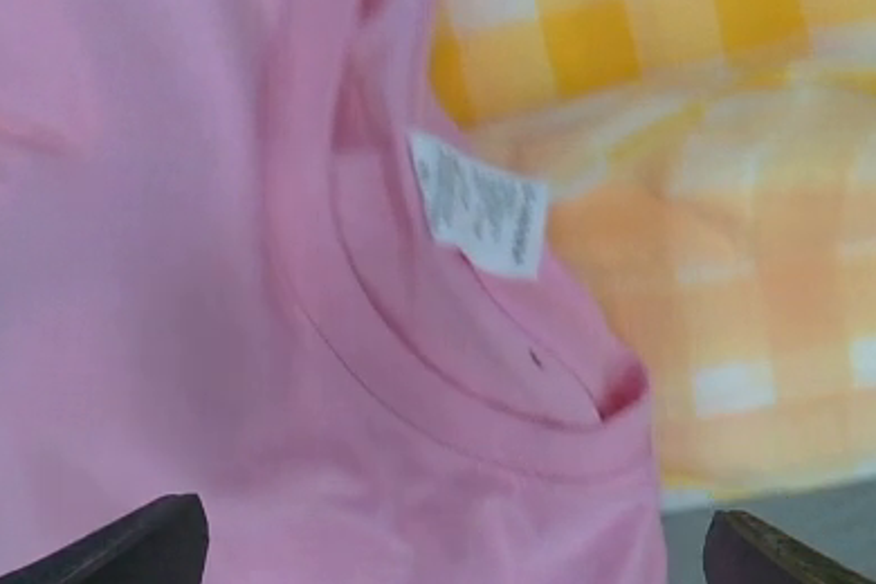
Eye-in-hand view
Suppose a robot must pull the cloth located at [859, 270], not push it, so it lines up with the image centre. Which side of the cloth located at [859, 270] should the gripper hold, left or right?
left

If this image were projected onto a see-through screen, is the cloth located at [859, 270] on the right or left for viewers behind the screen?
left

